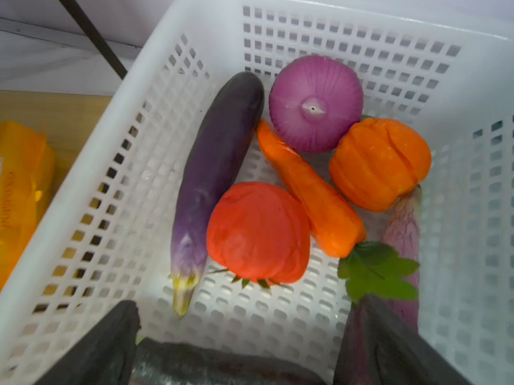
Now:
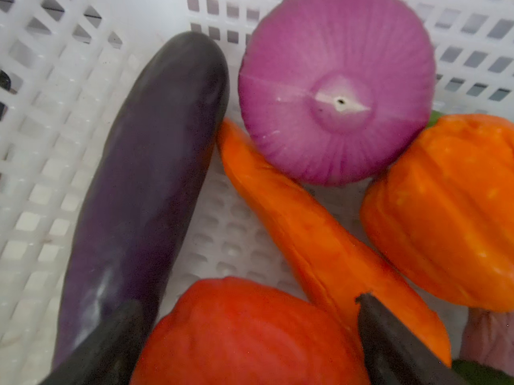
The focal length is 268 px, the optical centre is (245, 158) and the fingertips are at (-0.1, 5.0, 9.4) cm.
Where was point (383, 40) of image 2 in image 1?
[333, 83]
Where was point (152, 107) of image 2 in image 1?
[226, 109]
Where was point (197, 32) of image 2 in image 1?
[248, 71]
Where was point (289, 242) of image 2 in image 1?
[288, 180]
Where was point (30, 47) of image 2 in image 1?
[178, 80]
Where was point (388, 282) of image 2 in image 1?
[334, 198]
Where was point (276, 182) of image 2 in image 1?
[285, 150]
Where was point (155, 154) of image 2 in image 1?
[226, 131]
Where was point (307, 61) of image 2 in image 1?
[299, 90]
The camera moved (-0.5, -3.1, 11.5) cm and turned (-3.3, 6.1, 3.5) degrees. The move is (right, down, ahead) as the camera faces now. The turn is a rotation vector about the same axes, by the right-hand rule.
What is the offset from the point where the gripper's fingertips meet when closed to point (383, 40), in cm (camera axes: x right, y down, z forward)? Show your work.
Same point in image 1: (333, 83)
Lens distortion: small
Without the rotation = (333, 83) rotated by (3.3, -6.1, -3.5) degrees = (299, 64)
Disparity in x = 299 - 383 = -84 px
Pixels from centre = 299 - 245 = 54 px
Depth = (focal length * move right - pixels from centre * move ahead) / disparity = (268 * (-0.5) - 54 * 11.5) / (-84) = (-134 - 621) / (-84) = -755 / (-84) = 9.0 cm
Right of the camera: about 4.6 cm
Down from the camera: about -3.7 cm
From the fingertips = (right, down, depth) - fingertips = (4.6, -3.7, 9.0) - (-0.1, 5.0, 9.4) = (4.7, -8.7, -0.4) cm
Between the fingers? no
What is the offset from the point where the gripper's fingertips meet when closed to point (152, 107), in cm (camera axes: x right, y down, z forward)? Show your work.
Same point in image 1: (226, 109)
Lens distortion: small
Without the rotation = (226, 109) rotated by (3.3, -6.1, -3.5) degrees = (193, 94)
Disparity in x = 193 - 152 = 41 px
Pixels from centre = 193 - 245 = -52 px
Depth = (focal length * move right - pixels from centre * move ahead) / disparity = (268 * (-0.5) - (-52) * 11.5) / 41 = (-134 - (-598)) / 41 = 464 / 41 = 11.3 cm
Right of the camera: about -3.9 cm
Down from the camera: about -2.0 cm
From the fingertips = (right, down, depth) - fingertips = (-3.9, -2.0, 11.3) - (-0.1, 5.0, 9.4) = (-3.8, -7.0, 1.9) cm
Between the fingers? no
